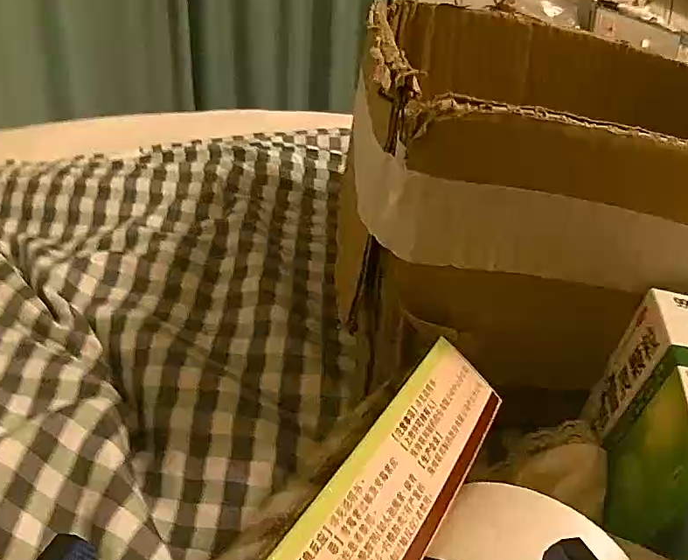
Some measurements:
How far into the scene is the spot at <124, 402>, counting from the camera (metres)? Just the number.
0.221
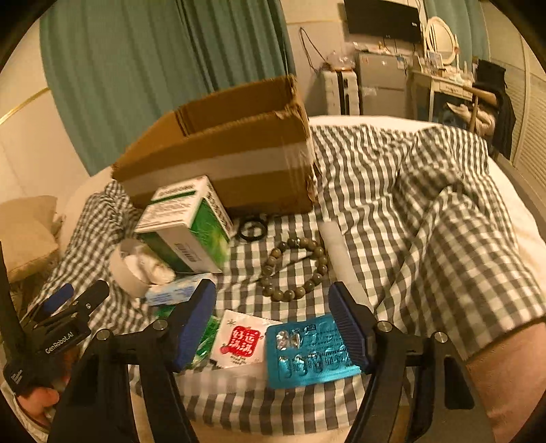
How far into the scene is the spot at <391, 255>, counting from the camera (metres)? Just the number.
0.217
